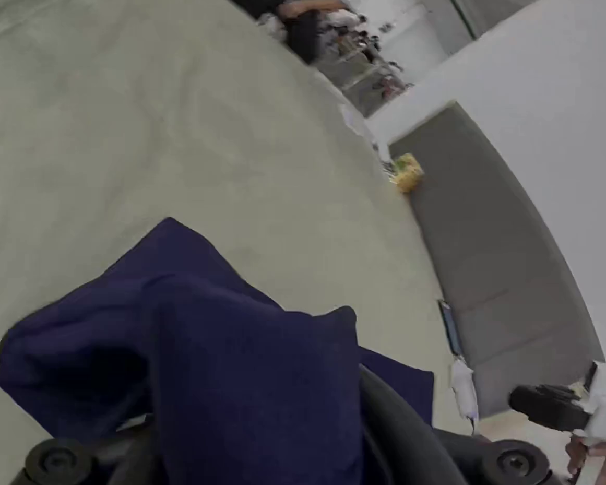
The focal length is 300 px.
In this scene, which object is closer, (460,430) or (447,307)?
(460,430)

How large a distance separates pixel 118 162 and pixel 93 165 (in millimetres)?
27

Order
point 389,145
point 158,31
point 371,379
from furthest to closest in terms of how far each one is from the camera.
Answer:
point 389,145 → point 158,31 → point 371,379

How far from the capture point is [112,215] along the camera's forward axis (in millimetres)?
224

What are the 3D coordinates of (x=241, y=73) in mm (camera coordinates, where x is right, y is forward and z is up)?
(-128, 552, 357)

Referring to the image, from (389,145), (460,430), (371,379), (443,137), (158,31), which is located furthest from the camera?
(389,145)

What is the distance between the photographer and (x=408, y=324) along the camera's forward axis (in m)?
0.59

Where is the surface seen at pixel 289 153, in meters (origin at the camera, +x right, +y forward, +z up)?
(-0.024, 0.534, 0.165)

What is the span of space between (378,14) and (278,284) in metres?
8.00

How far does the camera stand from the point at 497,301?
695mm

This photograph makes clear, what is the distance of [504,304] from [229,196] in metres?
0.75

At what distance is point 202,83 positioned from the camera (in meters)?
0.42

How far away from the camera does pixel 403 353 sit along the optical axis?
1.703ft

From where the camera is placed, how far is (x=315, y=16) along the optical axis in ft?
3.68

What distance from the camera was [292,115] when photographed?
645 millimetres

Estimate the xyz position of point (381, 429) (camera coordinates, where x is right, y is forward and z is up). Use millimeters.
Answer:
(19, 62, -46)

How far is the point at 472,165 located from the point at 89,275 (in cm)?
106.2

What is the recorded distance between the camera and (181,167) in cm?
31.2

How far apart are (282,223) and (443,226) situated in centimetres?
68.7

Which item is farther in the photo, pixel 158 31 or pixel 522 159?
pixel 522 159

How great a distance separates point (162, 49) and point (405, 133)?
1045mm

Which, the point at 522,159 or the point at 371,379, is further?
the point at 522,159

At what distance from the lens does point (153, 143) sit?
11.53 inches
